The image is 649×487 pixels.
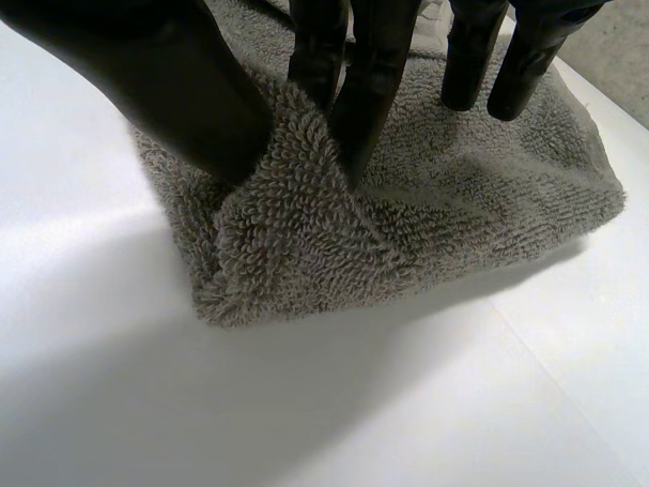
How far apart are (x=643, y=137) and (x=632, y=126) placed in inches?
0.77

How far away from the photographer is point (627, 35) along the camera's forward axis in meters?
0.547

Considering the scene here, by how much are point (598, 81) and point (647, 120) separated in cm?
8.4

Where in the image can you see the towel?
(438, 216)

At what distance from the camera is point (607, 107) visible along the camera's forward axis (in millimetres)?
548

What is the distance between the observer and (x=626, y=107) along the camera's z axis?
1.851 ft

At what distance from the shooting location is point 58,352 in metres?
0.188

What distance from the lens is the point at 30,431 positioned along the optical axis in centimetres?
17.2

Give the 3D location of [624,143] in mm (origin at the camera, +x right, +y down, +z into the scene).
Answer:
(357, -118, 491)

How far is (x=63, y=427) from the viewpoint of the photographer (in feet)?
0.574

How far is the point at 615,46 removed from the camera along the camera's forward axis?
558 mm

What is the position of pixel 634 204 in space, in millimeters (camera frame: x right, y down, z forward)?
(302, -37, 403)

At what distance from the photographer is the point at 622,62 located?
1.826 ft
